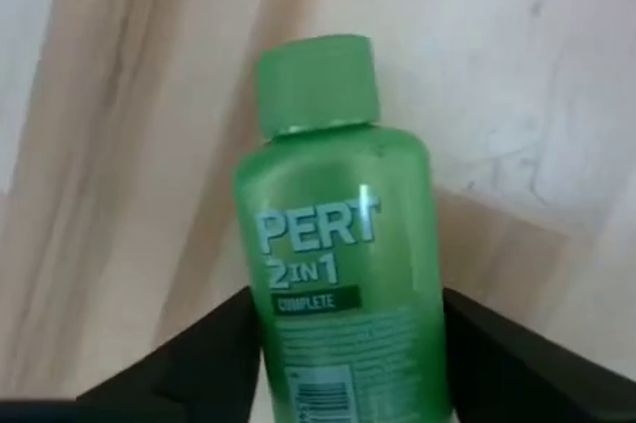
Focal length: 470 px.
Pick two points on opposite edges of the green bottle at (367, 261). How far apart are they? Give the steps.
Real size ≈ 3.3 cm
Edge pixels: (250, 272), (437, 256)
Apparent size = √((437 - 250)² + (272 - 256)²) = 188 px
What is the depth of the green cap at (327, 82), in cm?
8.1
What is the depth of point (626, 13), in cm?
8.1
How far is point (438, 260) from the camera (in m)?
0.085
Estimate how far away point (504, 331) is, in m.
0.082
